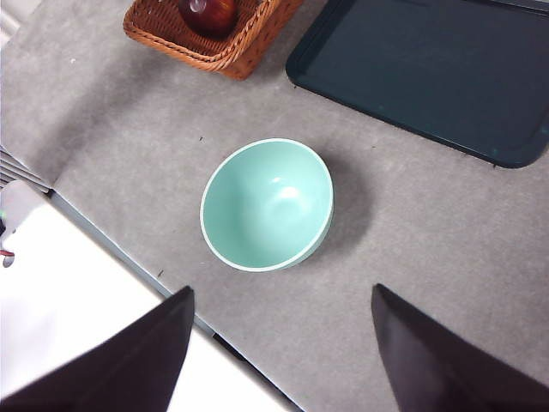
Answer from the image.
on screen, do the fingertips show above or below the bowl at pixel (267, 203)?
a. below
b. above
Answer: a
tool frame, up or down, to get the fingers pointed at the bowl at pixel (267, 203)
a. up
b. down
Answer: b
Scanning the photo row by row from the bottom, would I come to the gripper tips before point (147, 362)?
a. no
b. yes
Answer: a
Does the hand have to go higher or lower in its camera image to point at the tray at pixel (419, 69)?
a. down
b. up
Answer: b
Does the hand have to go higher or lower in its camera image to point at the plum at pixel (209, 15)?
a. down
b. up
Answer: b
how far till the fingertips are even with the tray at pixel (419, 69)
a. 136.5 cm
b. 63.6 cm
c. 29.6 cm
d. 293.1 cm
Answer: c
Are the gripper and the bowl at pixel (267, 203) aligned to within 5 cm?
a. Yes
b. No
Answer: b
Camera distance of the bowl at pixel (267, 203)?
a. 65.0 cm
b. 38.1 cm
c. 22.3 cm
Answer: b
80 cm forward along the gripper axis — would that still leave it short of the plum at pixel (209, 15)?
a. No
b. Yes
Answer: a
